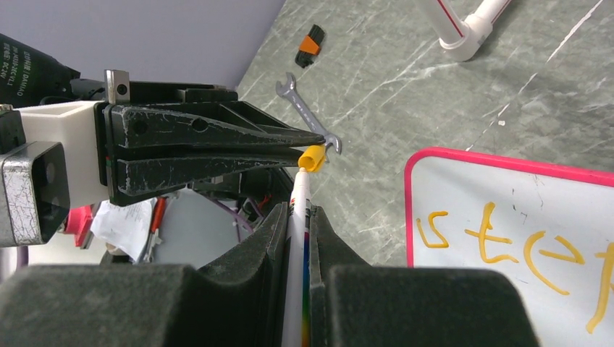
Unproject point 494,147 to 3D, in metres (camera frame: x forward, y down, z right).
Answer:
(0.354, -0.028, 0.207)

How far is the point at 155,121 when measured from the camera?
0.576 ft

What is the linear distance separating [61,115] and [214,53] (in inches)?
23.04

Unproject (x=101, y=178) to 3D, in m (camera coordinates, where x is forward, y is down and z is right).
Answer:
(0.184, 0.004, -0.125)

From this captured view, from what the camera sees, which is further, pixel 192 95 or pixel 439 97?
pixel 439 97

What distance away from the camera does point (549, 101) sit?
326mm

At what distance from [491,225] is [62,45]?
701 millimetres

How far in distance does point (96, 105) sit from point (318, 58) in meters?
0.450

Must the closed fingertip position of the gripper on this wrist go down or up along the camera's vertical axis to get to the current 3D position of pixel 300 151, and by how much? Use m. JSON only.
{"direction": "up", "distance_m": 0.033}

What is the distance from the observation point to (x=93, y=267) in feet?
0.113

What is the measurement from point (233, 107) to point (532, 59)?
328mm

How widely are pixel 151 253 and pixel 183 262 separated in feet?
0.541

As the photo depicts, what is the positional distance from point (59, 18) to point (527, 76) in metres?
0.700

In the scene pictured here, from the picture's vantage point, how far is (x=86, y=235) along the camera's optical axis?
4.016ft

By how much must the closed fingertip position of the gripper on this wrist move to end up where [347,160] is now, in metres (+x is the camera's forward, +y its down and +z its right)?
(0.338, -0.037, 0.060)

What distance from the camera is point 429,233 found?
0.832ft

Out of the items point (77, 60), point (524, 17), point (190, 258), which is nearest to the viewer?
point (524, 17)

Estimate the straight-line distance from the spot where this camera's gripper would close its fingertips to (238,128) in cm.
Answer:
8.0

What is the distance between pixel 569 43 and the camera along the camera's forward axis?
1.059 ft

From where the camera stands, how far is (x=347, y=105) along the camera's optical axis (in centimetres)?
50.4

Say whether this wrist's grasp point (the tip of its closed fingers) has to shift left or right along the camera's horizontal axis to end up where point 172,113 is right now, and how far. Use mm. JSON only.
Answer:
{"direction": "left", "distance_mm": 75}

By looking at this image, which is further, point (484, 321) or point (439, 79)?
point (439, 79)

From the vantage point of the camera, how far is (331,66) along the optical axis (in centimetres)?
54.1

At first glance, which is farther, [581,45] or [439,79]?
[439,79]

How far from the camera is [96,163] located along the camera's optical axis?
0.593ft

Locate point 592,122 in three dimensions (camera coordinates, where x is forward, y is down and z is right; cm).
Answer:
(30.0, -4.8, 27.1)

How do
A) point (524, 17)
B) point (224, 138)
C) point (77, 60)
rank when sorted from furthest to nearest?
point (77, 60) > point (524, 17) > point (224, 138)
